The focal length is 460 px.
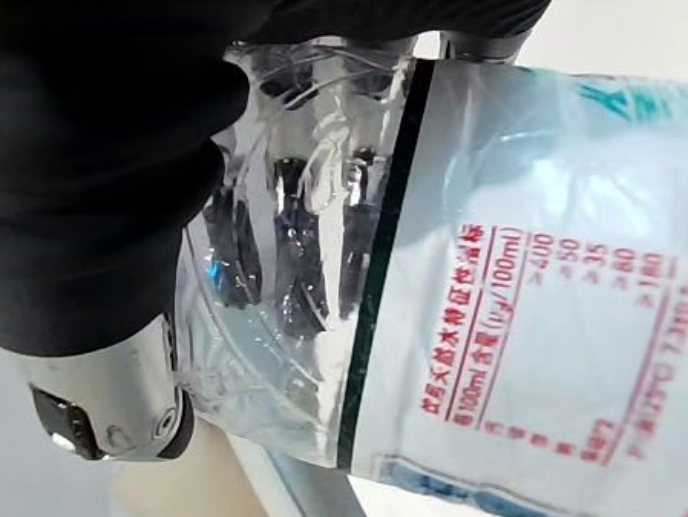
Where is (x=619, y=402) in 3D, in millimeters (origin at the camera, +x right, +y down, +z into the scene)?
(40, 21, 71)

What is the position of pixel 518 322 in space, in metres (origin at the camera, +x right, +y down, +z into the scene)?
(0.026, 0.010, 0.073)

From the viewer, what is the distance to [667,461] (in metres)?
0.072

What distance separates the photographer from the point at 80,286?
0.060 meters

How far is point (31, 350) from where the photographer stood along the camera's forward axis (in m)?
0.067

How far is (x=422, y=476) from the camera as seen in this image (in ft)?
0.274

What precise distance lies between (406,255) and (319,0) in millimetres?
40

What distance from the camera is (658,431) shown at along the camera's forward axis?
0.231 feet

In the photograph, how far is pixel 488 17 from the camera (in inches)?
3.30

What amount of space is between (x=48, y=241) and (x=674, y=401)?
0.086m

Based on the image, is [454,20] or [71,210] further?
[454,20]

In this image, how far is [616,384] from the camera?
0.070 meters

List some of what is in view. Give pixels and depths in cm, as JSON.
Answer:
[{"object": "bottle", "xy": [566, 345], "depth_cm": 7.1}]

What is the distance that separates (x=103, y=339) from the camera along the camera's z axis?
0.069 meters

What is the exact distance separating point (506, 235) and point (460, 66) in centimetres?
2.9

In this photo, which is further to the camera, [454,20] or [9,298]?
[454,20]
